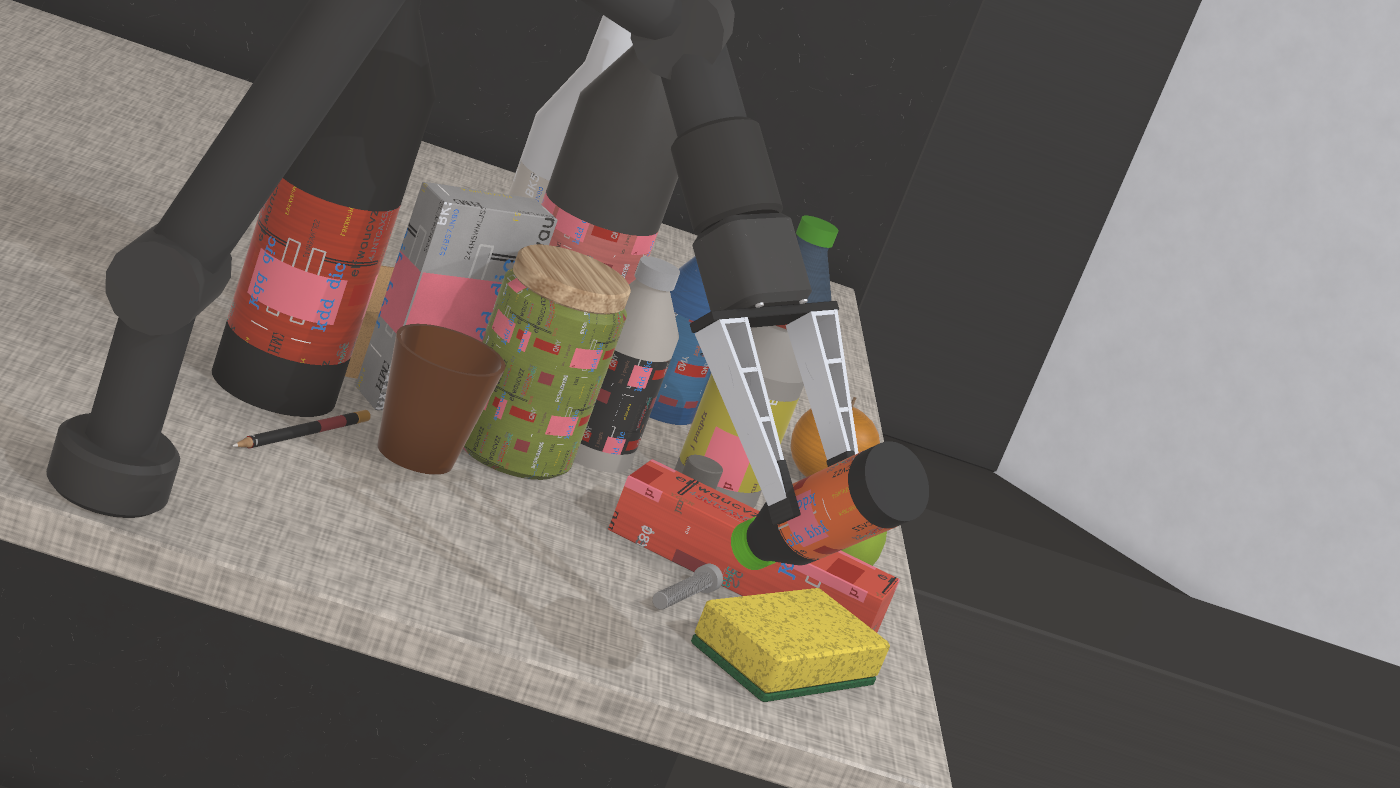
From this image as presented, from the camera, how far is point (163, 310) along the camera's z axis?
1366mm

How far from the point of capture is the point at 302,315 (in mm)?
1600

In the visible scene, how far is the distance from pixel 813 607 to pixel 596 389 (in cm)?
22.9

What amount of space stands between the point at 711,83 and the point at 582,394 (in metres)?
0.311

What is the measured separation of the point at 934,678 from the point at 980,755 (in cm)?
13.6

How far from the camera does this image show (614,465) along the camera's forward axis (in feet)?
5.689

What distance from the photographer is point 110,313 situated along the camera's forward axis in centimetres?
168.1

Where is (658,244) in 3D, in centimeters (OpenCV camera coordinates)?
(-3.9, -14.2, 228.3)

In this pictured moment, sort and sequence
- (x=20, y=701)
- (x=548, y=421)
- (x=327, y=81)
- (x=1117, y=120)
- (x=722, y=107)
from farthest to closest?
(x=1117, y=120) → (x=20, y=701) → (x=548, y=421) → (x=722, y=107) → (x=327, y=81)

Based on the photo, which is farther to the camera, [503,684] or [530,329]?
[530,329]

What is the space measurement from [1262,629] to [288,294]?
2247 millimetres

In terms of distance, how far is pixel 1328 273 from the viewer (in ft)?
13.653

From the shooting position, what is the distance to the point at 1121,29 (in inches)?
169.12

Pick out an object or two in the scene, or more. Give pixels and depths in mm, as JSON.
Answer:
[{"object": "bottle", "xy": [633, 370], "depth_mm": 1703}, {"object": "bolt", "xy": [690, 586], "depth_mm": 1572}]

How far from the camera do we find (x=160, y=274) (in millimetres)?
1359

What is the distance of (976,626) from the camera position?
321.3cm

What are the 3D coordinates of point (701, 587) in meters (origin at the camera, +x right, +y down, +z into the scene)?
(0.001, 0.128, 1.584)

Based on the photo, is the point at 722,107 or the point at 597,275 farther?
the point at 597,275
